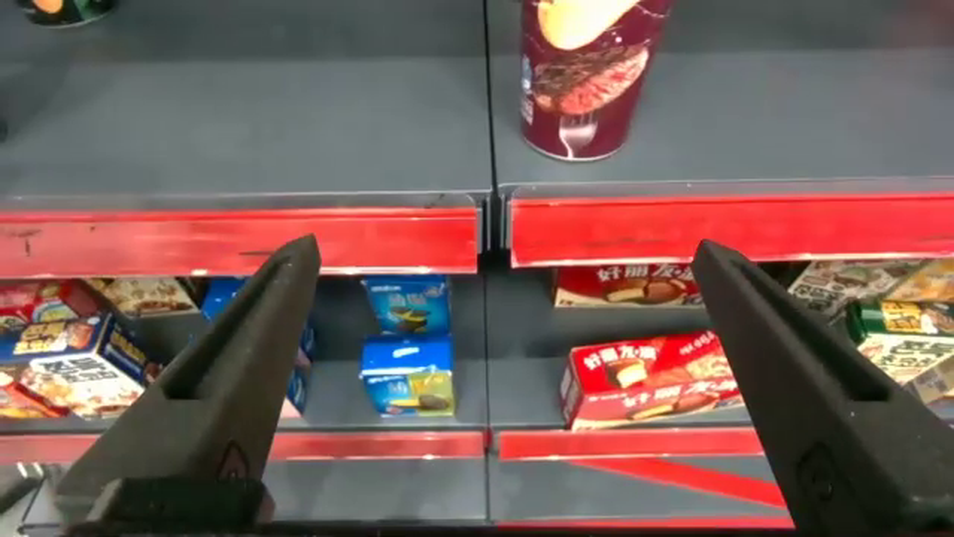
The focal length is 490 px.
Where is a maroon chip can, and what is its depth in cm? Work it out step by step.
Position in the image: (582, 67)
Edges: (522, 80), (643, 80)
Size in pixels = 643 − 522 = 121 px
Actual size ≈ 6.2 cm
Distance from the camera = focal length × actual size / size in pixels = 490 × 6.2 / 121 = 25.1 cm
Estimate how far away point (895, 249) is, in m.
0.279
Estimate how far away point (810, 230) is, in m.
0.272
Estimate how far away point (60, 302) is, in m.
0.567
